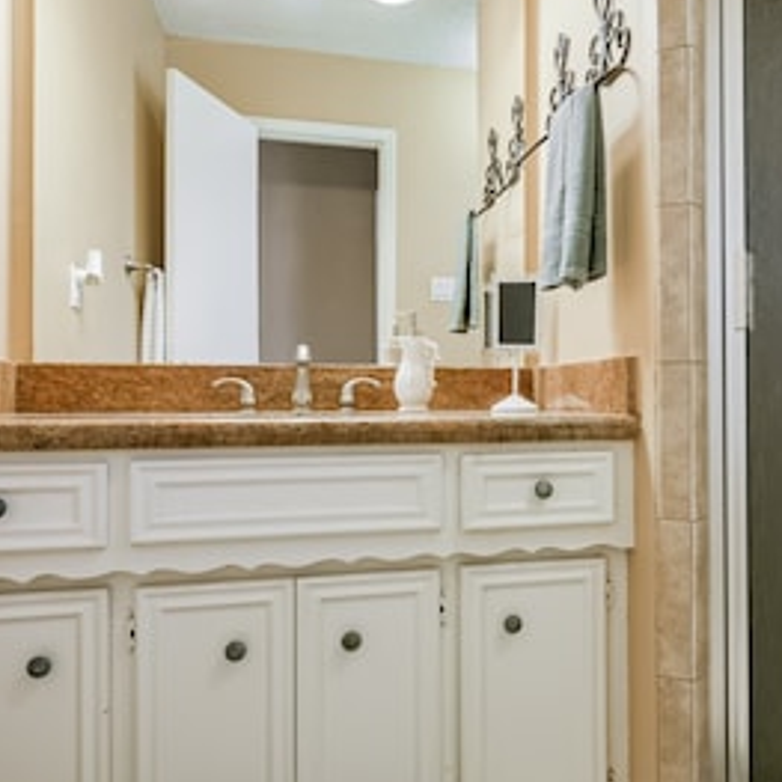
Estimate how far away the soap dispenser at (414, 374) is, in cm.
186.8
